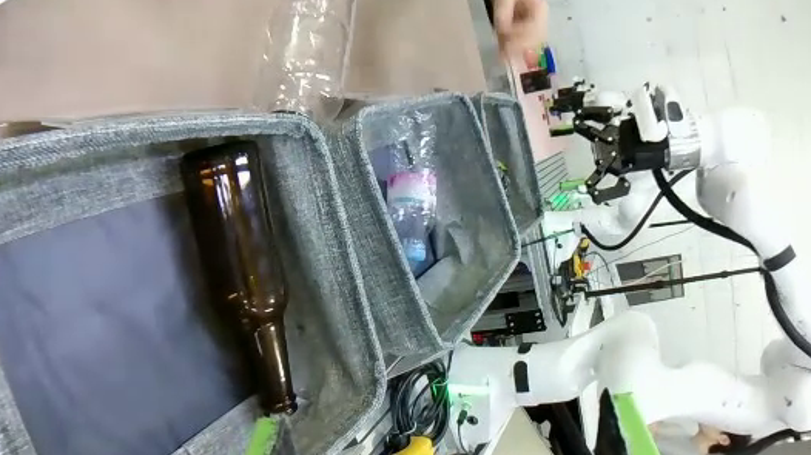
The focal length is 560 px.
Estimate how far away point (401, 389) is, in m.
0.870
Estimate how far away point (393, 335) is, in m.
0.468
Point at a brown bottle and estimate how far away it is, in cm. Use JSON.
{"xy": [224, 175], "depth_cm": 34.4}
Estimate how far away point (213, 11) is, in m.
0.396
